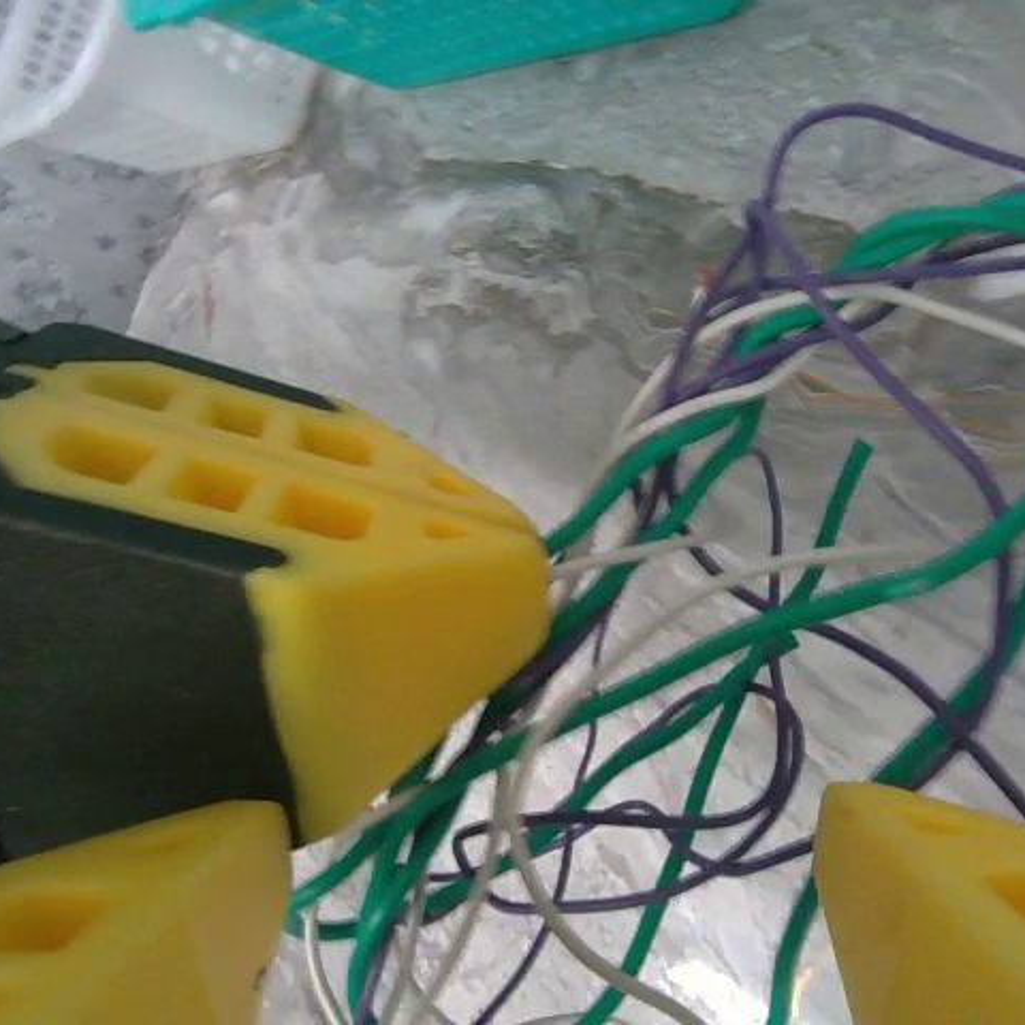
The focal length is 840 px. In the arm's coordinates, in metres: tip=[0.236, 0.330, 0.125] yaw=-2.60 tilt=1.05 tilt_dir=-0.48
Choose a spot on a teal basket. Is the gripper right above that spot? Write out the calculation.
Teal basket: at (404, 43)
Going straight down, the gripper lands at: (905, 835)
Error right in the image ≈ -0.112 m
Error up in the image ≈ 0.274 m
Image right, in the arm's axes = (cos(yaw), sin(yaw)) = (cos(-2.60), sin(-2.60)) = (-0.857, -0.516)
Image up, in the arm's axes = (-sin(yaw), cos(yaw)) = (0.516, -0.857)
Move = error right * image right + error up * image up = -0.112 * (-0.857, -0.516) + 0.274 * (0.516, -0.857) = (0.237, -0.177) m
New position = tip + move = (0.236, 0.330) + (0.237, -0.177) = (0.473, 0.153) m
Length of the move = sqrt(0.237^2 + (-0.177)^2) = 0.296 m
Lined up (within 0.02 m)? 0.296 >= 0.02, so no
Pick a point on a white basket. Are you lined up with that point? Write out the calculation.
White basket: at (201, 95)
Going straight down, the gripper lands at: (905, 835)
Error right in the image ≈ -0.232 m
Error up in the image ≈ 0.324 m
Image right, in the arm's axes = (cos(yaw), sin(yaw)) = (cos(-2.60), sin(-2.60)) = (-0.857, -0.516)
Image up, in the arm's axes = (-sin(yaw), cos(yaw)) = (0.516, -0.857)
Move = error right * image right + error up * image up = -0.232 * (-0.857, -0.516) + 0.324 * (0.516, -0.857) = (0.366, -0.158) m
New position = tip + move = (0.236, 0.330) + (0.366, -0.158) = (0.602, 0.172) m
Length of the move = sqrt(0.366^2 + (-0.158)^2) = 0.399 m
Lined up (within 0.02 m)? 0.399 >= 0.02, so no
